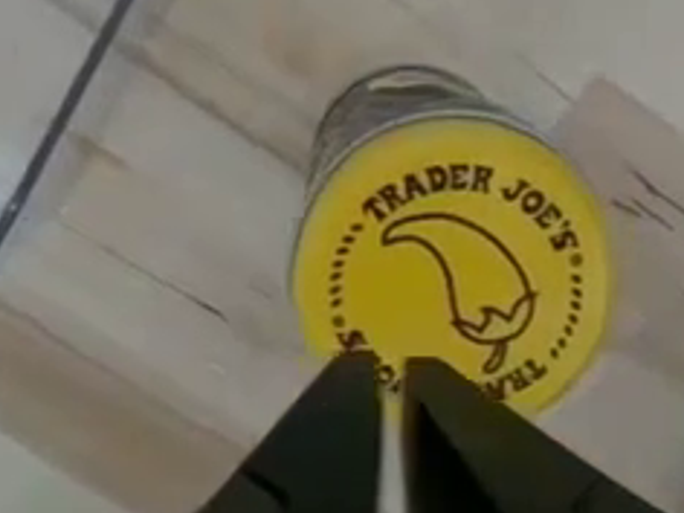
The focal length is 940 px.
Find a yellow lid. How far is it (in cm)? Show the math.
Location: (450, 262)
Opposite edges: (302, 231), (610, 284)
Apparent size = √((610 - 302)² + (284 - 231)²) = 313 px
Actual size ≈ 4.7 cm
Depth = focal length × actual size / apparent size = 940 × 4.7 / 313 = 14.1 cm
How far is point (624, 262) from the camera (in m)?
0.248
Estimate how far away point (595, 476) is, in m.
0.073
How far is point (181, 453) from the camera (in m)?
0.269
